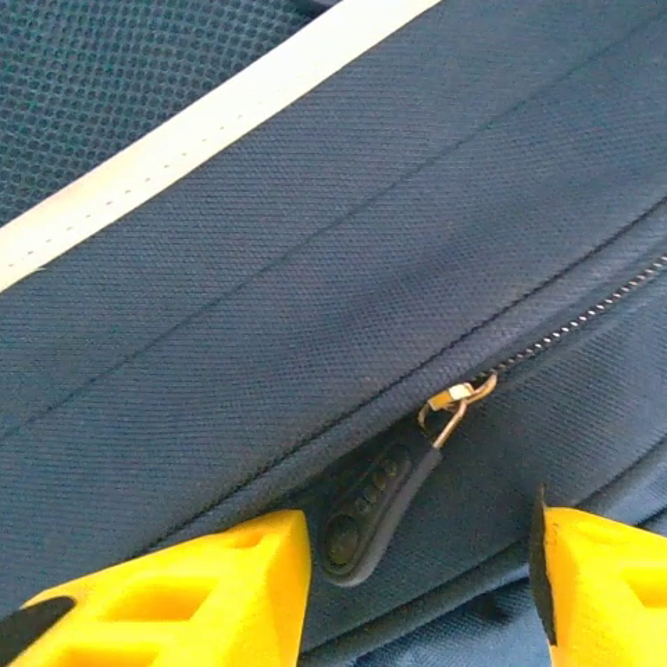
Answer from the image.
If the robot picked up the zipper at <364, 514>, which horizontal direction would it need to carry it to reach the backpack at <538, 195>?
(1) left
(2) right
(2)
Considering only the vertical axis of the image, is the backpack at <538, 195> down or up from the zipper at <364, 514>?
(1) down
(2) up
(2)
